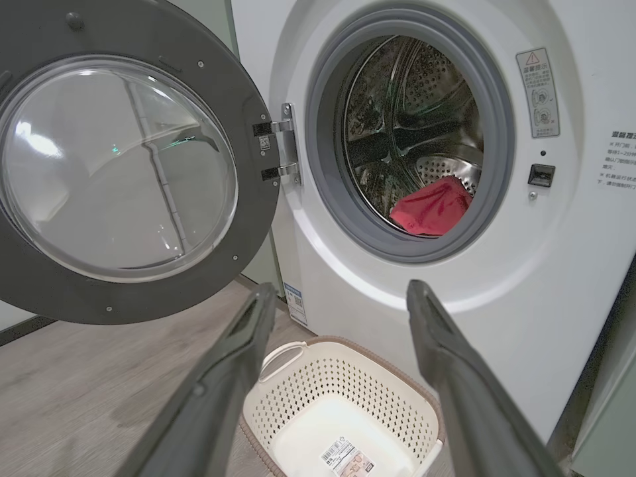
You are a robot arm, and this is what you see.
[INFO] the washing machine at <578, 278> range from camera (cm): 31.2
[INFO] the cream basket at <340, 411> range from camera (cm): 62.1
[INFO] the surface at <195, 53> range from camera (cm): 43.2
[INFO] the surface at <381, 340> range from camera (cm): 60.2
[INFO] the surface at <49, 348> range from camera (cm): 92.0
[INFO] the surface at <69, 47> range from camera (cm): 36.4
